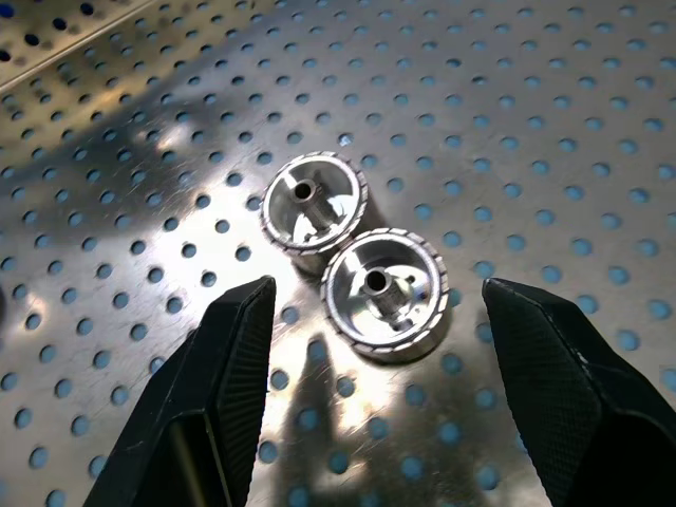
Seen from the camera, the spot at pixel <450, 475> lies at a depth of 11.6 centimetres.
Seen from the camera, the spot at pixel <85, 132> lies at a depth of 18.9 centimetres.
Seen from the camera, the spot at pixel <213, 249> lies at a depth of 15.5 centimetres.
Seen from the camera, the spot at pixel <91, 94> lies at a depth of 19.9 centimetres.
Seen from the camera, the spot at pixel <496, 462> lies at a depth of 11.5 centimetres.
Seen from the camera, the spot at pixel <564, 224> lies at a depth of 14.0 centimetres.
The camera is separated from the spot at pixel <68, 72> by 20.7 centimetres.
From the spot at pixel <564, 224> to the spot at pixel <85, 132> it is 20.4 centimetres.
